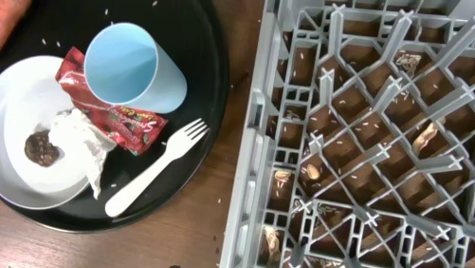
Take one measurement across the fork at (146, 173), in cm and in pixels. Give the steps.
Actual size ≈ 15.9 cm
Edge pixels: (106, 212), (202, 121)
Size in the image = √((202 - 106)² + (212 - 121)²) = 132 px
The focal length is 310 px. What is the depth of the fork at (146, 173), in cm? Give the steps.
Distance = focal length · actual size / size in the image = 310 · 15.9 / 132 = 37.3 cm
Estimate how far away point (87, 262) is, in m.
0.380
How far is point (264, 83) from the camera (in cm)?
25.8
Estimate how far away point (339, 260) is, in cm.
31.2
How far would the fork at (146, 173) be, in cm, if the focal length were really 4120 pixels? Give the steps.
Distance = focal length · actual size / size in the image = 4120 · 15.9 / 132 = 496.3 cm
